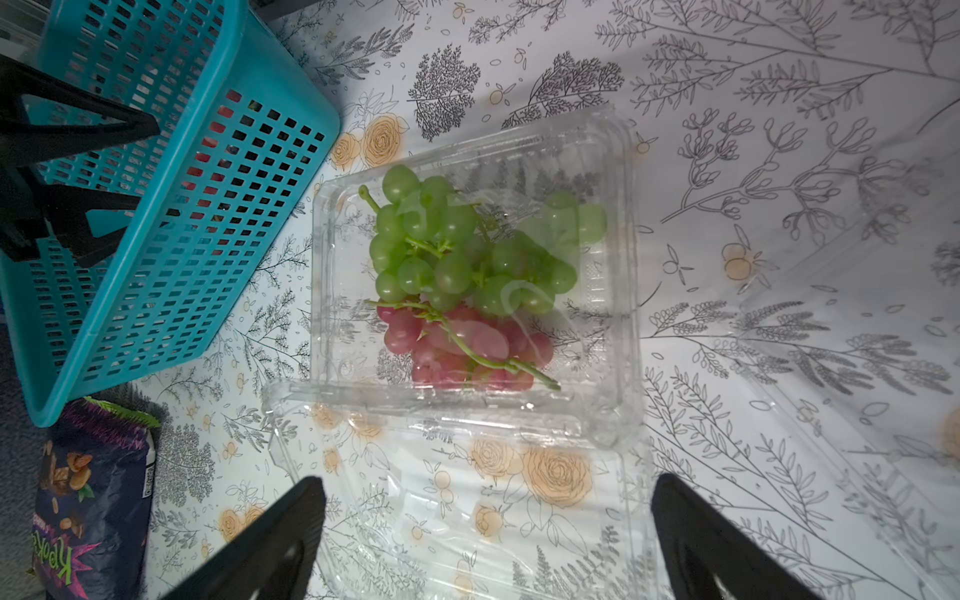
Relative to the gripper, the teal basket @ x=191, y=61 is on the left.
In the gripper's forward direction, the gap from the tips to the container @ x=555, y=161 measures 15.5 cm.
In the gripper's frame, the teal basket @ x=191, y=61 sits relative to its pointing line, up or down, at 13.7 cm up.
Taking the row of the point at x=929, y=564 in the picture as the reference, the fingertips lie above it.
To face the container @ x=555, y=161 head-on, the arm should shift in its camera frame up.
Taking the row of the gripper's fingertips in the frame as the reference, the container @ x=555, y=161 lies above it.
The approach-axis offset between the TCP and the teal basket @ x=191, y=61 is 31.9 cm.
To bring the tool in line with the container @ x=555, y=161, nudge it right.
